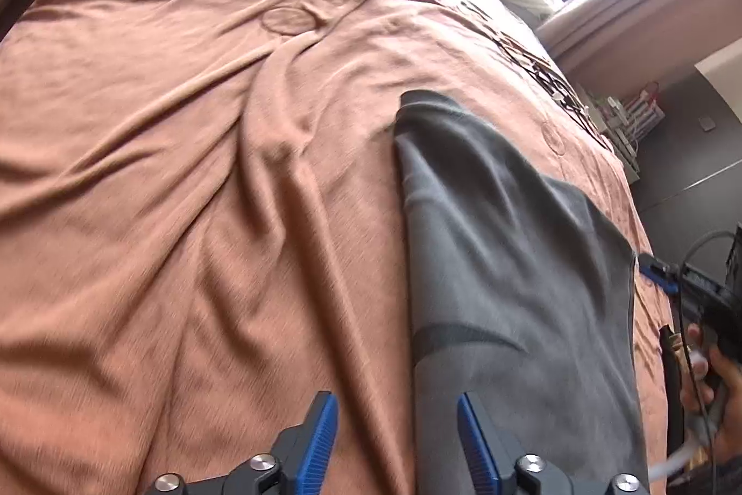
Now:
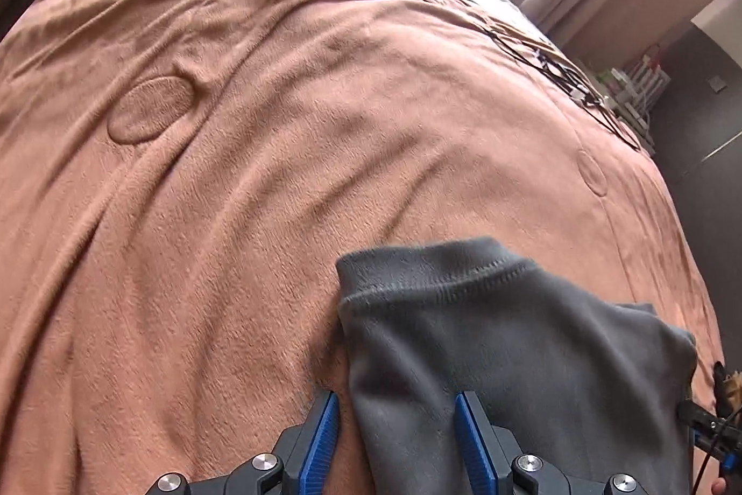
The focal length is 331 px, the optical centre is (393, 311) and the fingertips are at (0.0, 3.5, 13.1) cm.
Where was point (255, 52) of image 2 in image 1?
[351, 13]
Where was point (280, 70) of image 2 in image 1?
[365, 26]
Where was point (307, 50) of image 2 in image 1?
[380, 20]
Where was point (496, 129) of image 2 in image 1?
[483, 90]
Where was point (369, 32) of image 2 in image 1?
[415, 20]
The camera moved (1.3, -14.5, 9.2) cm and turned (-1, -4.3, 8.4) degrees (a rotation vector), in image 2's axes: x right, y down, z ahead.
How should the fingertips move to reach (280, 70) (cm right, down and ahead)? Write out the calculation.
Same point in image 1: (365, 26)
Lens distortion: too large to triangulate
Estimated depth ≈ 14.7 cm
Right of the camera ≈ -6.6 cm
Down from the camera ≈ -14.1 cm
Offset = (right, down, depth) - fingertips = (-6.6, -14.1, 14.7) - (0.0, 3.5, 13.1) = (-6.6, -17.6, 1.6) cm
Between the fingers? no
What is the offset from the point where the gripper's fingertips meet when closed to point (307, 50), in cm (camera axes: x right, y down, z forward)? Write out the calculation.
Same point in image 1: (380, 20)
Lens distortion: too large to triangulate
Estimated depth ≈ 15.8 cm
Right of the camera ≈ -5.5 cm
Down from the camera ≈ -16.8 cm
Offset = (right, down, depth) - fingertips = (-5.5, -16.8, 15.8) - (0.0, 3.5, 13.1) = (-5.5, -20.3, 2.7) cm
Between the fingers? no
